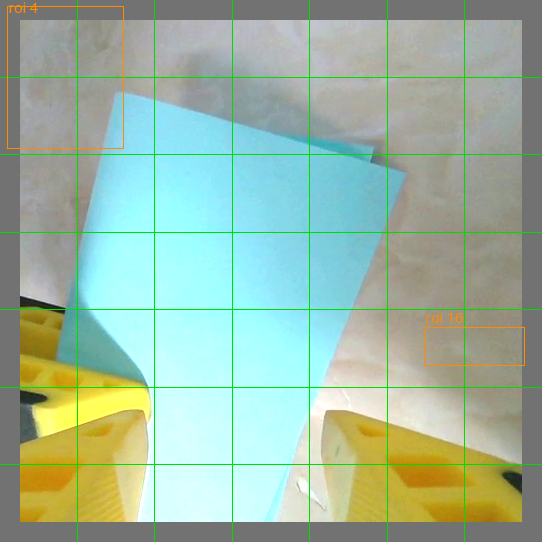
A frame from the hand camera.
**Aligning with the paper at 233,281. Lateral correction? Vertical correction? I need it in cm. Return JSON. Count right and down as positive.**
{"right_cm": 0.0, "down_cm": -1.6}

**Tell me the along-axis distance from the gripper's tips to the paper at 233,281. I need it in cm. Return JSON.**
{"answer_cm": 4.3}

